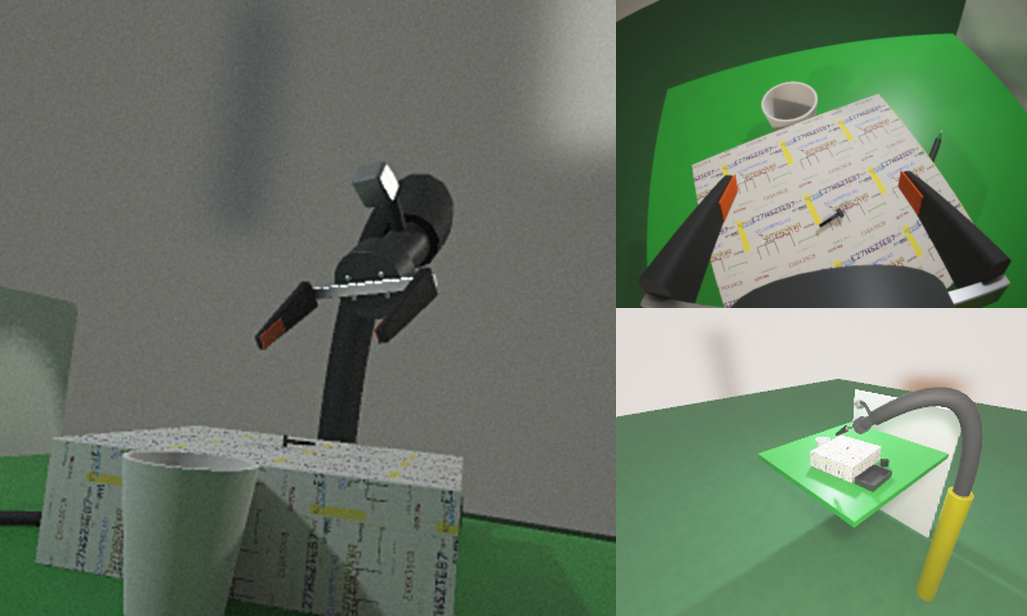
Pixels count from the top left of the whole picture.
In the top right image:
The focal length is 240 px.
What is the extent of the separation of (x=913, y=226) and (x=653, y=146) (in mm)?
1455

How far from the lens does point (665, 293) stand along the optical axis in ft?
0.190

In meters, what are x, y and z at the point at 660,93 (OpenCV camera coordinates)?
(-1.163, -0.452, 1.454)

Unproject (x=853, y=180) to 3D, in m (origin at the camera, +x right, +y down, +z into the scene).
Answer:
(0.033, 0.027, 0.246)

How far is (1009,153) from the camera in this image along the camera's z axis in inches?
13.53

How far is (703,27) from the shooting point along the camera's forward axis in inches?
77.82

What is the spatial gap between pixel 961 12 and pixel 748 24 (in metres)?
2.223

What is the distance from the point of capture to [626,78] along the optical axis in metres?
1.639

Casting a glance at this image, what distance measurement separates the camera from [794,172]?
0.830ft

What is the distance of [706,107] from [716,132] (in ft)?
0.248

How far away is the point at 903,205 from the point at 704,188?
212 mm

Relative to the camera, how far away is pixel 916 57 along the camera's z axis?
1.594 feet

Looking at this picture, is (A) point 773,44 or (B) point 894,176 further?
(A) point 773,44

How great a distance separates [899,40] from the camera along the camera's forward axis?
0.523m

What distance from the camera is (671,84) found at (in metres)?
1.495

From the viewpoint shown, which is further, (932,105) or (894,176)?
(932,105)

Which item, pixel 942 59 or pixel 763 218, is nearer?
pixel 763 218
